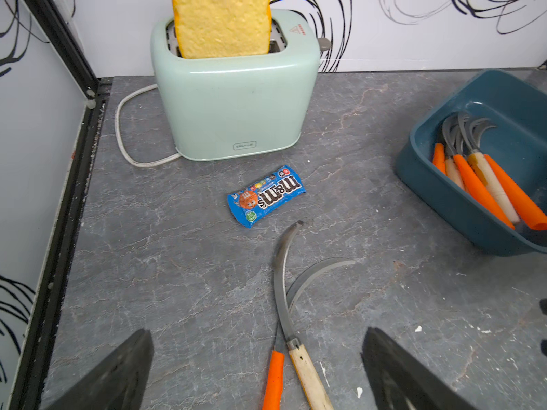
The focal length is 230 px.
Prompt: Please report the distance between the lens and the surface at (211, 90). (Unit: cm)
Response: In this image, the depth of the surface at (211, 90) is roughly 28.0 centimeters.

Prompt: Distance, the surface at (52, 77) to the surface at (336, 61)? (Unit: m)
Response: From the surface at (52, 77) to the surface at (336, 61) it is 0.595 meters.

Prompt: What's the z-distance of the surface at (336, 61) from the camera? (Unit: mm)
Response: The camera sees the surface at (336, 61) at a depth of 577 millimeters.

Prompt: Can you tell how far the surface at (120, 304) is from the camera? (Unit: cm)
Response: Relative to the camera, the surface at (120, 304) sits at a depth of 28.5 centimeters.

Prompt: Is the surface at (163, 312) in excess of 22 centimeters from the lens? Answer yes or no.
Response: yes

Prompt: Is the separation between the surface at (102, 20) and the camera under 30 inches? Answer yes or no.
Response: yes

